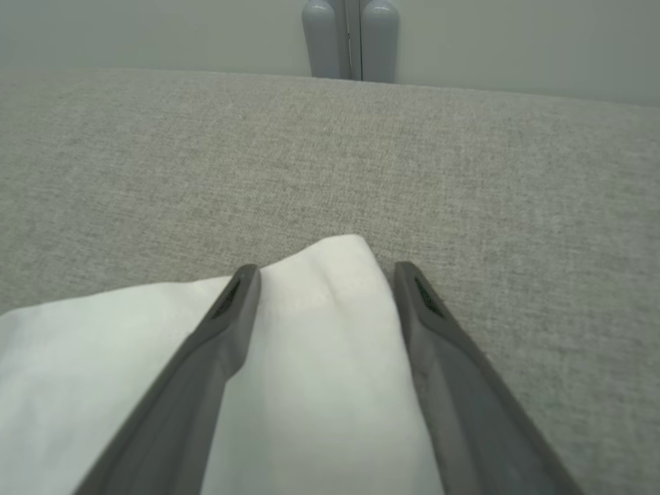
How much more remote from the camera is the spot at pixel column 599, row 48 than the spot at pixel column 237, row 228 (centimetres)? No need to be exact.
21 cm
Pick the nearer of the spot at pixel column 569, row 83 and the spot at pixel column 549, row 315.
the spot at pixel column 549, row 315
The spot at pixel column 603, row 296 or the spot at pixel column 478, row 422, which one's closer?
the spot at pixel column 478, row 422
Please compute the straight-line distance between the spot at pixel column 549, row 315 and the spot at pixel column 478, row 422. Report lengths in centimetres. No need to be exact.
6 cm
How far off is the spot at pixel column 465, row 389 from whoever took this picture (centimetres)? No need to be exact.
7 cm
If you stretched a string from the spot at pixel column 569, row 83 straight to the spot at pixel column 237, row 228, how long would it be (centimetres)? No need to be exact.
42 cm
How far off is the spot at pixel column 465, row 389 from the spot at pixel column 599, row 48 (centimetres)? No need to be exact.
42 cm
